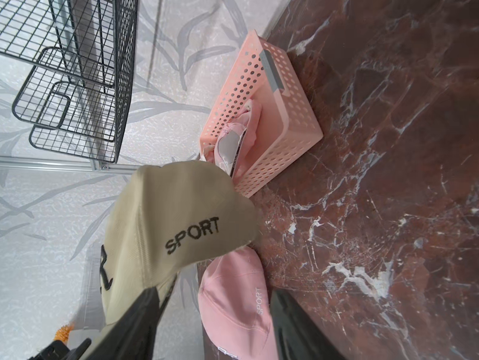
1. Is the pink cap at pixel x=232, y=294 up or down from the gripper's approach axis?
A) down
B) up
A)
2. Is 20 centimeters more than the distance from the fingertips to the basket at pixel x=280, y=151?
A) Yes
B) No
B)
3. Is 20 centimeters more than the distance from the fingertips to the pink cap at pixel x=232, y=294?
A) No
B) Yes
A)
